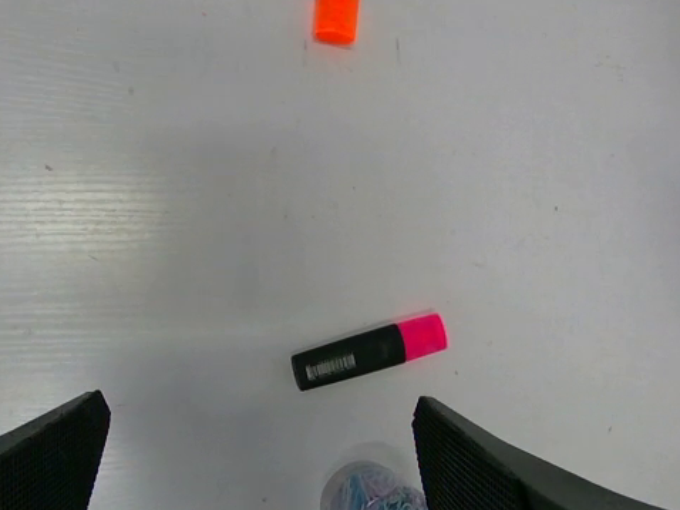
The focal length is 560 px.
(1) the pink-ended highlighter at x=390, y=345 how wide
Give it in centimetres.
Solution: 2.6 cm
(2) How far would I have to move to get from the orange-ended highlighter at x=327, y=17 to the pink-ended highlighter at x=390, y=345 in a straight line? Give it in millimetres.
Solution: 205 mm
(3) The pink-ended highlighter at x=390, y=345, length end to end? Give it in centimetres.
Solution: 10.5 cm
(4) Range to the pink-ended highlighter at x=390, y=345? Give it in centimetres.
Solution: 36.2 cm
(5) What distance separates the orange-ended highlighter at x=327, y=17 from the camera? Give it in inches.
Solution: 13.2 in
